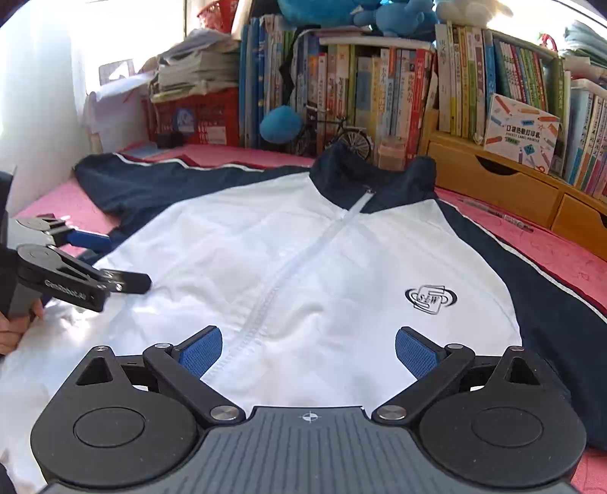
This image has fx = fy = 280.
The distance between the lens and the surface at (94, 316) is 18.2 cm.
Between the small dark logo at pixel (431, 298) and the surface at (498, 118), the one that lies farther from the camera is the surface at (498, 118).
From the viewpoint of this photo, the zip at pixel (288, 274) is 22.5 cm away.
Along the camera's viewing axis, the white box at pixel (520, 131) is 29.8 cm out.
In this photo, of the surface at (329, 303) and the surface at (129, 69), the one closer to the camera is the surface at (329, 303).
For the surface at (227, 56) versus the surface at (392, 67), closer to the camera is the surface at (392, 67).
